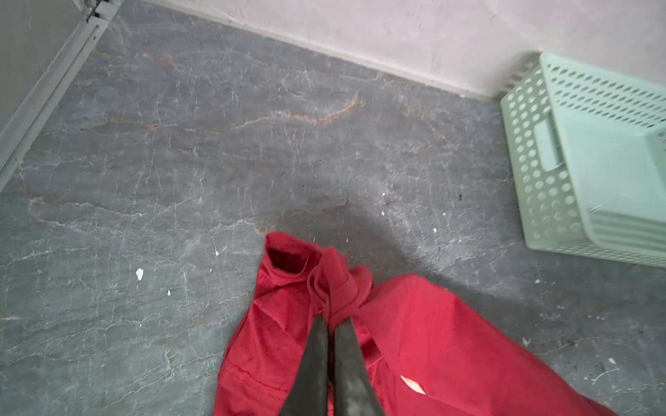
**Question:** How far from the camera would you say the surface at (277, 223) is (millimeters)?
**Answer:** It's roughly 268 mm from the lens.

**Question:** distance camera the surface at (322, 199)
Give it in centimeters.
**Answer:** Approximately 29 cm.

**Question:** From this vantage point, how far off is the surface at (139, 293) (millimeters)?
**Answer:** The camera is 224 mm from the surface at (139, 293).

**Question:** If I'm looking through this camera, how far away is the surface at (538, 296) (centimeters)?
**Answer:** It's roughly 30 cm from the lens.

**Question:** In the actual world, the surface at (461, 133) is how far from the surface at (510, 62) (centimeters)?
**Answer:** My estimate is 13 cm.

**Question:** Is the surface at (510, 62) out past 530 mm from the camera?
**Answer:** No

